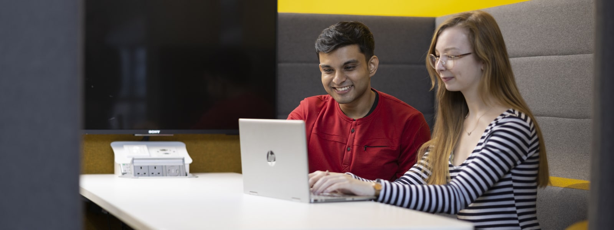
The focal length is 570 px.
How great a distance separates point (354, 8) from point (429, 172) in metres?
1.77

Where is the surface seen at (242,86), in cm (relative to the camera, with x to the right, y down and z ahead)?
(-30, -14, 267)

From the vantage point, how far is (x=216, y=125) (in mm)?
2664

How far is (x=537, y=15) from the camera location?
8.10ft

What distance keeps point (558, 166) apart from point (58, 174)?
2176 millimetres

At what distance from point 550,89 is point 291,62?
121cm

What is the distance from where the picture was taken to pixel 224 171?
2.81m

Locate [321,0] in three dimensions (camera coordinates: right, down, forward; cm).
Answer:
(9, -68, 335)

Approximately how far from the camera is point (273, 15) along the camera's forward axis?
271cm

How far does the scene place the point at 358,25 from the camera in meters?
2.32

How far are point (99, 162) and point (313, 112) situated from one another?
1039mm

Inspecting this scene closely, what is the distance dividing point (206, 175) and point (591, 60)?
66.4 inches

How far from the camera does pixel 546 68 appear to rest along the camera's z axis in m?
2.43

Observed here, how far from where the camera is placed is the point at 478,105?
1.68 m

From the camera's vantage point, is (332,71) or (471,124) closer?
(471,124)

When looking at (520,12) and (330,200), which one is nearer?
(330,200)

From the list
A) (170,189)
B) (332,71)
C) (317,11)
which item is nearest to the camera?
(170,189)

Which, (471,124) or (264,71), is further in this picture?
(264,71)

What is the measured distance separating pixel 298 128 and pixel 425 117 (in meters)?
1.66

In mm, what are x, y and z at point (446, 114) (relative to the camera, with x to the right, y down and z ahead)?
(441, -3, 1793)

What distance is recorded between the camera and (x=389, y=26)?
2.94m

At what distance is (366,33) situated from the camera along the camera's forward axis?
7.59ft

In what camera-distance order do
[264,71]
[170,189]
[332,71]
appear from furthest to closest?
1. [264,71]
2. [332,71]
3. [170,189]
